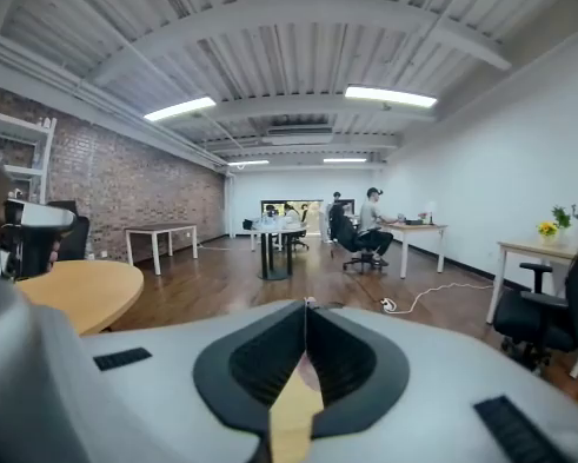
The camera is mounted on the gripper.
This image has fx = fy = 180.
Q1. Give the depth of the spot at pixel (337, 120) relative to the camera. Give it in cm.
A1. 325.4 centimetres.

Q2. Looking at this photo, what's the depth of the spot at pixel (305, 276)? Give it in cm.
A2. 264.1 centimetres.

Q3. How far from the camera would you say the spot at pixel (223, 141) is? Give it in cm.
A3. 418.1 centimetres.

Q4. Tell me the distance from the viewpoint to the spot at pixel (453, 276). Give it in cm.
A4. 197.4 centimetres.

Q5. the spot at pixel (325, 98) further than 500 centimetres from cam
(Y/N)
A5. N.

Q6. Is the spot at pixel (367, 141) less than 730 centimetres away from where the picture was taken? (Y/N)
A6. Y.

